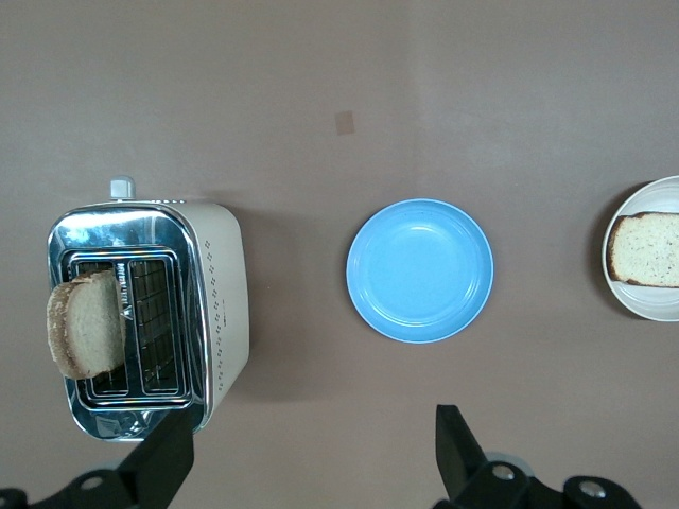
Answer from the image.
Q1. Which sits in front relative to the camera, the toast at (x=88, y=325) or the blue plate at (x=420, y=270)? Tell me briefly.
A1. The toast sits closer.

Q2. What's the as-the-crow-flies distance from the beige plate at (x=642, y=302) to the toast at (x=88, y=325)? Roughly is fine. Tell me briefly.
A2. 0.68 metres

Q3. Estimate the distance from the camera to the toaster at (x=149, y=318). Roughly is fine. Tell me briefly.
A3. Close to 0.43 metres.

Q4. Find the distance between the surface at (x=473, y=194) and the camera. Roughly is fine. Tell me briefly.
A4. 0.57 metres from the camera.

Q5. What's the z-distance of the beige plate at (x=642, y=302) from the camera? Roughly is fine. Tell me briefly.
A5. 0.57 metres, roughly.

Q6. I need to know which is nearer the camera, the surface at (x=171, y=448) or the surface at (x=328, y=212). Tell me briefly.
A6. the surface at (x=171, y=448)

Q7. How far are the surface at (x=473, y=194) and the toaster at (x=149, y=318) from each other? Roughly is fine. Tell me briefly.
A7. Looks like 0.43 metres.

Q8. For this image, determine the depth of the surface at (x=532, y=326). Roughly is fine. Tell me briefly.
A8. I'd say 0.59 metres.

